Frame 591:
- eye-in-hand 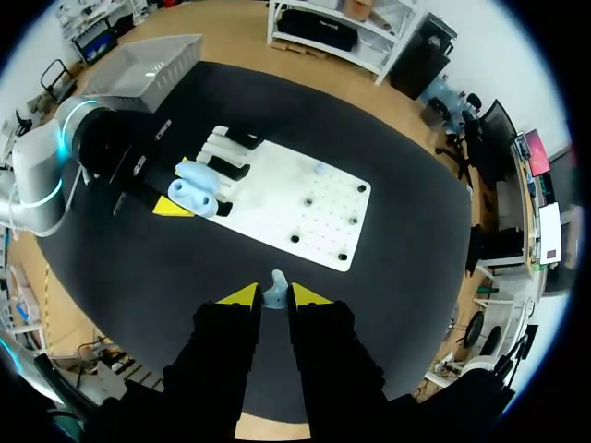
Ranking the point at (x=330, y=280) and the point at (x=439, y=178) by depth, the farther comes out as the point at (x=439, y=178).
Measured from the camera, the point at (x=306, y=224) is 29.5 cm away.
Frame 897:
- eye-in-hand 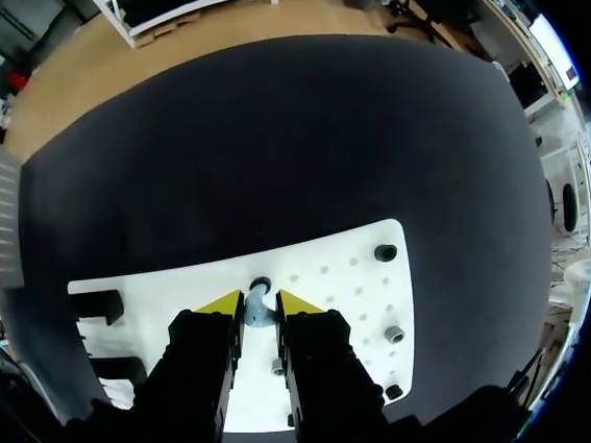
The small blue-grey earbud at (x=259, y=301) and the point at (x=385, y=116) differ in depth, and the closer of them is the small blue-grey earbud at (x=259, y=301).
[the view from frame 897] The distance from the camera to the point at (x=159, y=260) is 13.5 cm.
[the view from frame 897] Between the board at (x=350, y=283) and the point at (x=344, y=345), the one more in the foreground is the point at (x=344, y=345).
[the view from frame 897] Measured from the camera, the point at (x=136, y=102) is 14.5 cm away.
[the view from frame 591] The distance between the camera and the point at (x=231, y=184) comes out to 29.5 cm.
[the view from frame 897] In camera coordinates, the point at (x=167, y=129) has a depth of 14.3 cm.
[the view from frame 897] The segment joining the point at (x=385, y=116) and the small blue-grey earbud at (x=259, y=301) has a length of 15.9 cm.
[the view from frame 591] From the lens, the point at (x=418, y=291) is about 29.5 cm away.
